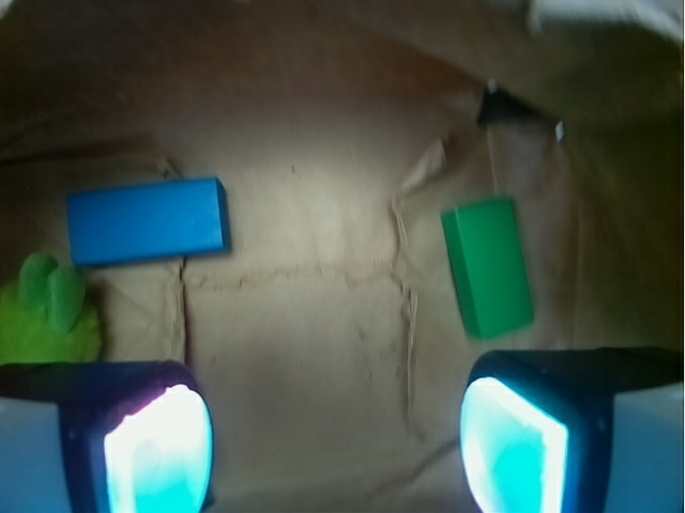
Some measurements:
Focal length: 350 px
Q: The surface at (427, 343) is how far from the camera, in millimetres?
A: 173 millimetres
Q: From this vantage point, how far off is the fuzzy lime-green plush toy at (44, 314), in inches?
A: 5.1 inches
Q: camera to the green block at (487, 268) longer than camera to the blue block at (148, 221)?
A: Yes
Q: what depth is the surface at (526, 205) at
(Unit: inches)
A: 7.4 inches
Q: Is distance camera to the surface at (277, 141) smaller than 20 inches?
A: Yes
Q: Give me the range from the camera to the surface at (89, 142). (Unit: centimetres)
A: 15.6 centimetres
